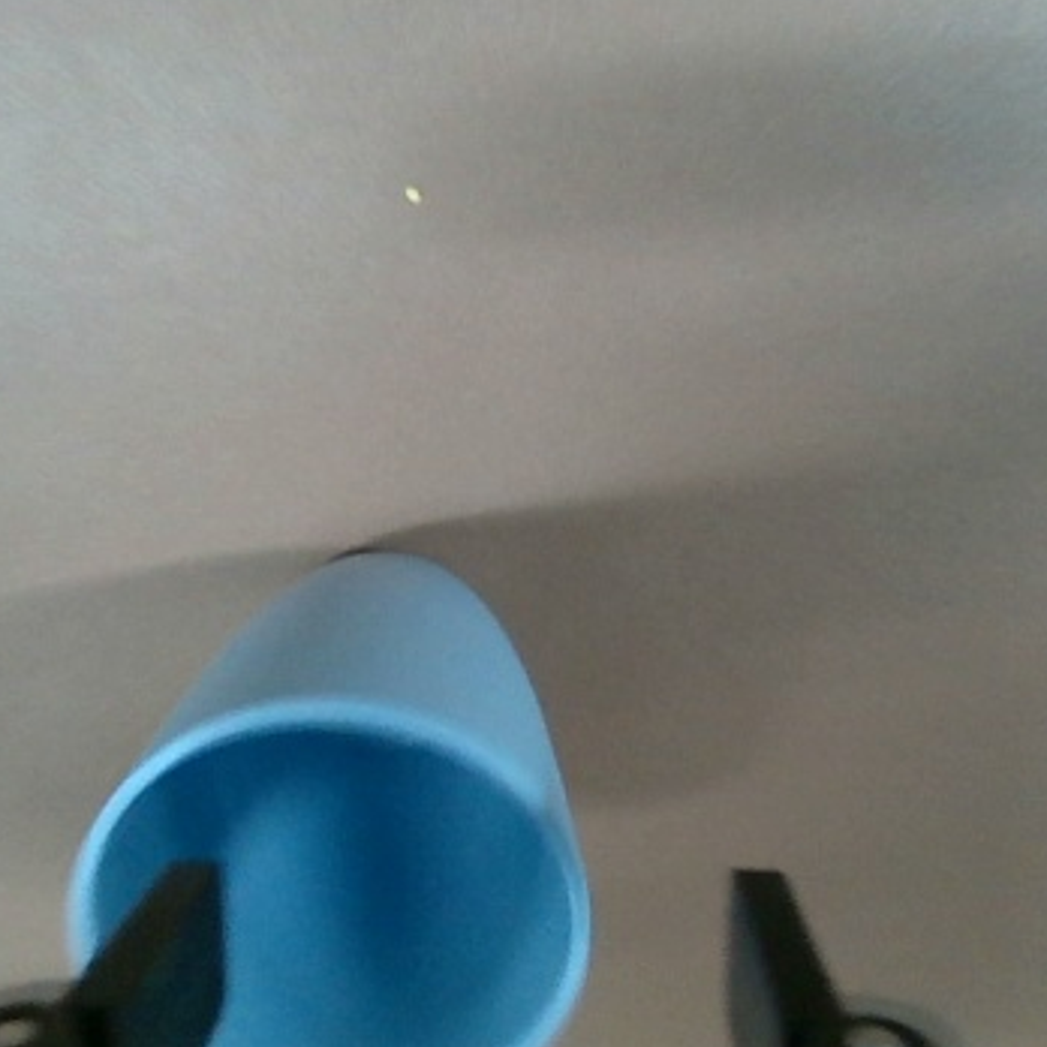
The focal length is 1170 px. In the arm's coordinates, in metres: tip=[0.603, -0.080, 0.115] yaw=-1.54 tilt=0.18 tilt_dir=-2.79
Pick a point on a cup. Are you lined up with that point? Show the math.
Cup: at (362, 768)
Going straight down, the gripper lands at: (474, 652)
Offset right in the image ~ -0.027 m
Offset up in the image ~ -0.025 m
Image right, in the arm's axes = (cos(yaw), sin(yaw)) = (cos(-1.54), sin(-1.54)) = (0.031, -1.000)
Image up, in the arm's axes = (-sin(yaw), cos(yaw)) = (1.000, 0.031)
Move = offset right * image right + offset up * image up = -0.027 * (0.031, -1.000) + (-0.025) * (1.000, 0.031) = (-0.026, 0.026) m
Target = tip + move = (0.603, -0.080) + (-0.026, 0.026) = (0.577, -0.054) m
Length of the move = sqrt((-0.026)**2 + 0.026**2) = 0.037 m
Lined up (within 0.02 m)? 0.037 >= 0.02, so no
